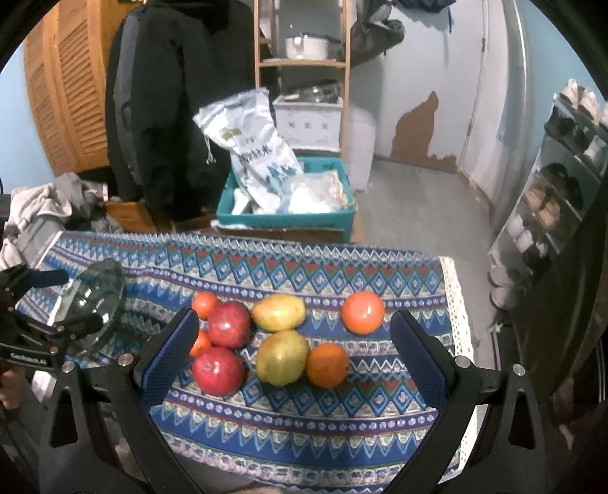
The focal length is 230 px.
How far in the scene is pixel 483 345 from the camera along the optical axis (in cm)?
61.6

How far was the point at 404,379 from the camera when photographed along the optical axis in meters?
0.28

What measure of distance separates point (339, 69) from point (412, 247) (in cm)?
83.6

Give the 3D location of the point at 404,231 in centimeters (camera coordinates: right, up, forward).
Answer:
(52.2, 6.5, 101.9)

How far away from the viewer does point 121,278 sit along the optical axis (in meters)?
0.36

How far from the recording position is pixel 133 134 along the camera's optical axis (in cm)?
50.3

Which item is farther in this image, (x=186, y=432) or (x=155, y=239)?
(x=155, y=239)

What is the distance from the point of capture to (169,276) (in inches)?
15.92

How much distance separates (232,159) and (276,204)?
16.8cm

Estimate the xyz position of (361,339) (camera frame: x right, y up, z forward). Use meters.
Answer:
(0.107, -0.148, 0.339)

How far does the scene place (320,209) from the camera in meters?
0.58

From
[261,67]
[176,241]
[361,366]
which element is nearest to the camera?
[361,366]

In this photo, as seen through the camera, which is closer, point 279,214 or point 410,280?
point 410,280

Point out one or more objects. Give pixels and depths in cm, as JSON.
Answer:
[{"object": "bowl", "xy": [97, 300], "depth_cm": 37.5}]

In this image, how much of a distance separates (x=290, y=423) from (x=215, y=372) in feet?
0.40

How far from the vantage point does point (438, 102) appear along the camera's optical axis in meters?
1.11

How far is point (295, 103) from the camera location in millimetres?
626

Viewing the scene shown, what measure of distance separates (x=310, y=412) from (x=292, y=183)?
504 mm
